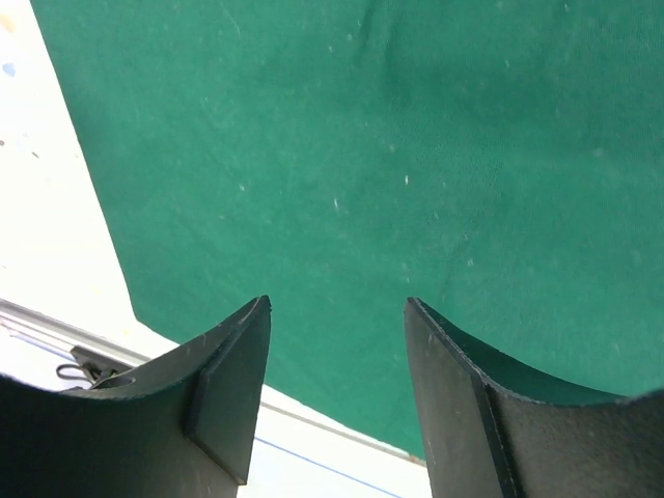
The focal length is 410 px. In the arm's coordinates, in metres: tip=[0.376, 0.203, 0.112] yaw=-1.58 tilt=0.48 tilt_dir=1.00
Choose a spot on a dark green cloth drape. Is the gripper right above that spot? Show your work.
Dark green cloth drape: pixel (415, 156)
Spot straight below the gripper: (410, 193)
Gap right in the image ~ 0.001 m
Gap up in the image ~ 0.021 m
Image right, in the arm's axes = (cos(yaw), sin(yaw)) = (cos(-1.58), sin(-1.58)) = (-0.009, -1.000)
Image up, in the arm's axes = (-sin(yaw), cos(yaw)) = (1.000, -0.009)
Move = gap right * image right + gap up * image up = 0.001 * (-0.009, -1.000) + 0.021 * (1.000, -0.009) = (0.021, -0.001) m
Target = tip + move = (0.376, 0.203) + (0.021, -0.001) = (0.397, 0.202) m
Distance to move = sqrt(0.021**2 + (-0.001)**2) = 0.021 m
Lined up (within 0.02 m)? 0.021 >= 0.02, so no
